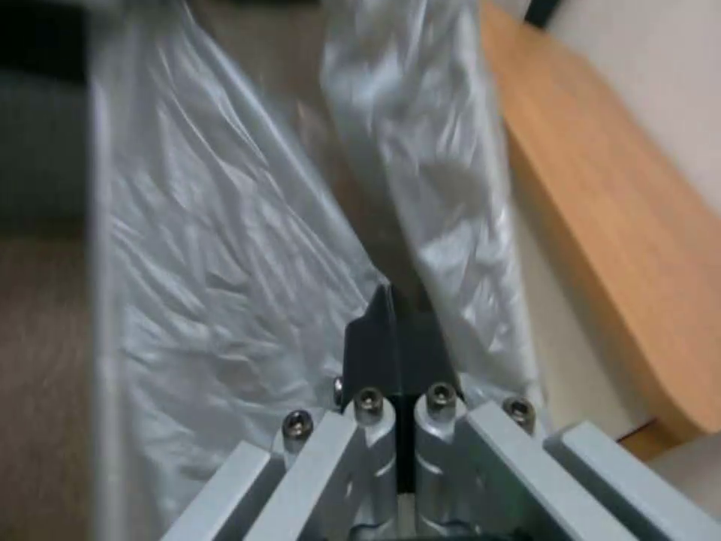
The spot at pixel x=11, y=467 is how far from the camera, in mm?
403 mm
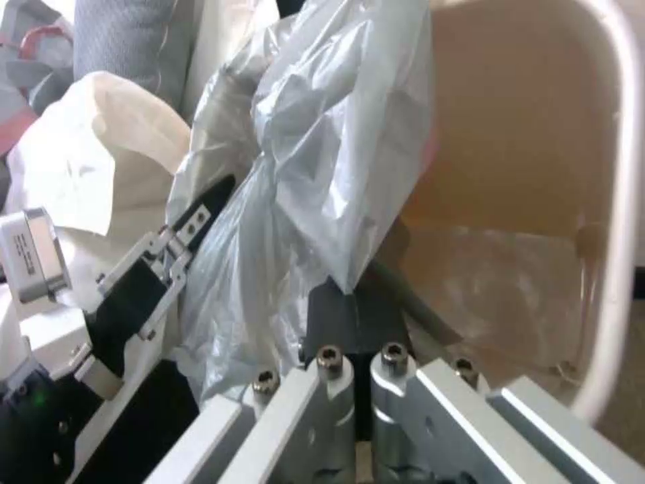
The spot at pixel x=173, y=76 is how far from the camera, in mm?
627 mm
